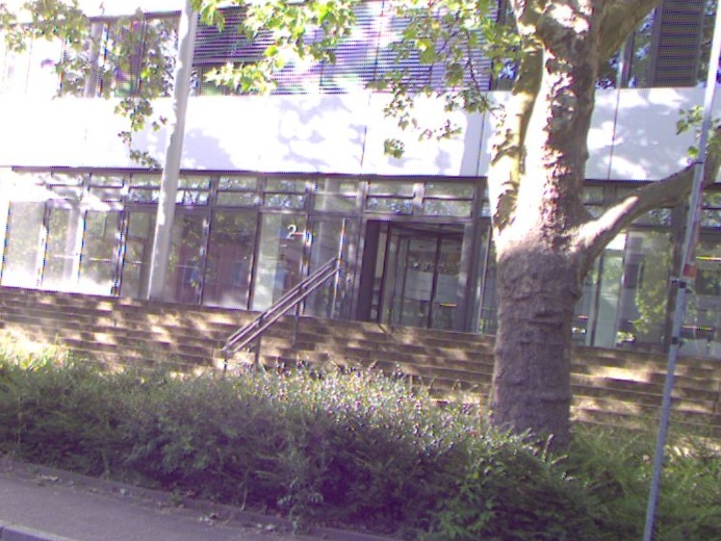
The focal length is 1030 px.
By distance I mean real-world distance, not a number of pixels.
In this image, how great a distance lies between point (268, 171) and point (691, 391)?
11.3 meters

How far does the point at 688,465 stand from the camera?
9.01 meters

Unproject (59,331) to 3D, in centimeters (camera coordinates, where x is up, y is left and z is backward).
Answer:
(-105, 551, -1831)

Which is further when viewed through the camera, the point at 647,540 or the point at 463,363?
the point at 463,363

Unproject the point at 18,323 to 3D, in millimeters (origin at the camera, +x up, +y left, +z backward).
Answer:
(-953, 6612, -19099)

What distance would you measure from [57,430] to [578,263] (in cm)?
501

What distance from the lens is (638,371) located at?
16047 millimetres

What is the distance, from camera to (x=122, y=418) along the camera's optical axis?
9.73m

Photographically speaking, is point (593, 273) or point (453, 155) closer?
point (593, 273)

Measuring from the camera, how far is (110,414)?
9.90 m

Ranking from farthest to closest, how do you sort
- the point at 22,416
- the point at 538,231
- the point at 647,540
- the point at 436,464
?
1. the point at 22,416
2. the point at 538,231
3. the point at 436,464
4. the point at 647,540

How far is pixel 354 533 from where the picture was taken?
852 centimetres

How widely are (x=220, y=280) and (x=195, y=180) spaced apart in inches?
1147

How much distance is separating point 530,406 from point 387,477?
1.30m

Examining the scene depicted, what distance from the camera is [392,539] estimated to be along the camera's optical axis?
27.5ft

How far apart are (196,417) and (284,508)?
119 centimetres

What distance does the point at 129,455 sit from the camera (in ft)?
30.6

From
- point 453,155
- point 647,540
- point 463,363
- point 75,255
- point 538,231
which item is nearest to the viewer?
point 647,540

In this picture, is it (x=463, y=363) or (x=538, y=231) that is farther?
(x=463, y=363)

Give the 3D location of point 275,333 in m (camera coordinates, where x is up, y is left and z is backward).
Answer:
(-1.05, 1.50, -17.88)

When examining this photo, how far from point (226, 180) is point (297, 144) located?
6.51 meters

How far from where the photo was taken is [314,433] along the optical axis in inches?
346

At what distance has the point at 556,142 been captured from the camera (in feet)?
29.2
